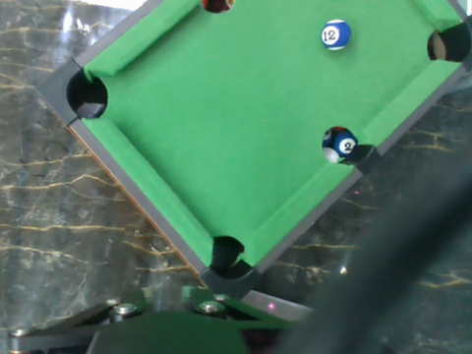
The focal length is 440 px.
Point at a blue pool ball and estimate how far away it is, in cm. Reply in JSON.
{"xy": [335, 32], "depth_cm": 38.6}
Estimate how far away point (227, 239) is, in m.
0.381
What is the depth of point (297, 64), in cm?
39.8
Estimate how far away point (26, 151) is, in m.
0.408
